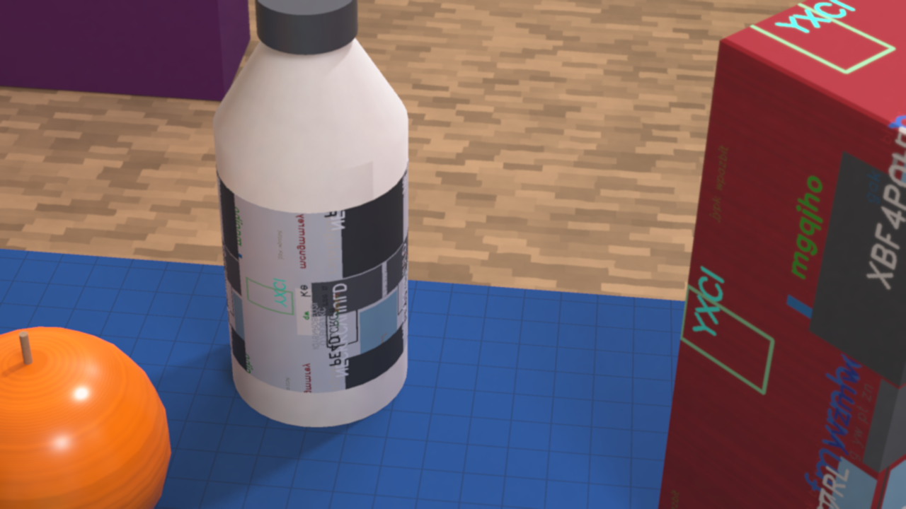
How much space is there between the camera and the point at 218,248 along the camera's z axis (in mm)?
1726

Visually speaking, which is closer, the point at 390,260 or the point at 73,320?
the point at 390,260

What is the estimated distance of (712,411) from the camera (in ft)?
1.488

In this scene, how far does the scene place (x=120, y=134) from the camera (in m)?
1.901

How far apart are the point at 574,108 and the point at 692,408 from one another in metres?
1.525

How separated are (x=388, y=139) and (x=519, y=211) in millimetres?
1303

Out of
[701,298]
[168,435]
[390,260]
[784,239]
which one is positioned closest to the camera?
[784,239]

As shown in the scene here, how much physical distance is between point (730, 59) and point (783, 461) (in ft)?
0.371

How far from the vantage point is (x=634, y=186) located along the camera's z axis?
1.835 m

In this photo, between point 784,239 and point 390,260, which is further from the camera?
point 390,260

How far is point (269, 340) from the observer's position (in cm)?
52.1

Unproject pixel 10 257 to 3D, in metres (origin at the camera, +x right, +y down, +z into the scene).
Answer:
(-0.165, 0.001, 0.611)

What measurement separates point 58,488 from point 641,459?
0.618 feet

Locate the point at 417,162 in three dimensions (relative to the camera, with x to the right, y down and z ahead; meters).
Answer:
(-0.041, -0.105, 1.866)

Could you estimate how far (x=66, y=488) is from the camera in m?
0.447

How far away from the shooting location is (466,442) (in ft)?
1.755

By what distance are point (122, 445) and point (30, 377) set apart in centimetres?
3.2

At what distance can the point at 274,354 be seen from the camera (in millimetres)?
524

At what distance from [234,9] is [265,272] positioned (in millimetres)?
1513

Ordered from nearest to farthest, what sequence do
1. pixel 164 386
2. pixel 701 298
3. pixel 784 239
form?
pixel 784 239
pixel 701 298
pixel 164 386

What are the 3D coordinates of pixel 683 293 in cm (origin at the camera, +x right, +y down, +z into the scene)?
(23.6, 4.0, 167.9)

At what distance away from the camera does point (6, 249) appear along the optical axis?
615 mm
